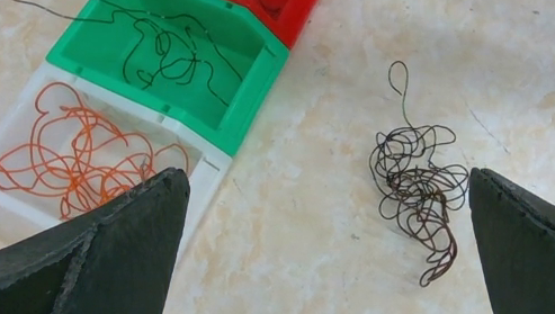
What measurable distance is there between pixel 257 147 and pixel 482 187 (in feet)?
1.171

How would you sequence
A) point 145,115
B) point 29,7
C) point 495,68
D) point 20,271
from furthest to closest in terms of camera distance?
1. point 29,7
2. point 495,68
3. point 145,115
4. point 20,271

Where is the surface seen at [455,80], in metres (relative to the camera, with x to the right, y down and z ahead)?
(0.184, -0.079, 0.482)

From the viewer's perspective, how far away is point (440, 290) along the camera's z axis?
0.426m

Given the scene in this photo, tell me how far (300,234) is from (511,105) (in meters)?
0.248

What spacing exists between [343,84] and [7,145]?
307 mm

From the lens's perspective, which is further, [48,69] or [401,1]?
[401,1]

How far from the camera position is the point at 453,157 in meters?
0.459

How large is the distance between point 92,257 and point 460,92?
1.473 ft

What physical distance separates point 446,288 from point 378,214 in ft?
0.287

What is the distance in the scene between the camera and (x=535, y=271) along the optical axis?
0.323 feet

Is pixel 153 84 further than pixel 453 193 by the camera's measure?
Yes

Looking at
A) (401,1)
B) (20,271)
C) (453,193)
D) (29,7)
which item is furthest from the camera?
(29,7)

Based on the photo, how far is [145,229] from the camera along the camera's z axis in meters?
0.122

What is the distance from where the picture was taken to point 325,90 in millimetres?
493

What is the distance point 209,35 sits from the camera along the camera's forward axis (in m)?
0.497

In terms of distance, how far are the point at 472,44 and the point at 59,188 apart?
0.431m

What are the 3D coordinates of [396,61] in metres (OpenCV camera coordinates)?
(0.126, -0.100, 0.495)

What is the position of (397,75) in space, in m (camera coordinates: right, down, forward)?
(0.125, -0.084, 0.491)

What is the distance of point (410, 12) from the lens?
1.676 ft

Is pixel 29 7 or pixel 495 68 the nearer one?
pixel 495 68

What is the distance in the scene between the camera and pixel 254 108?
1.518ft

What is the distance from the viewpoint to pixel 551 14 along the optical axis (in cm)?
49.3
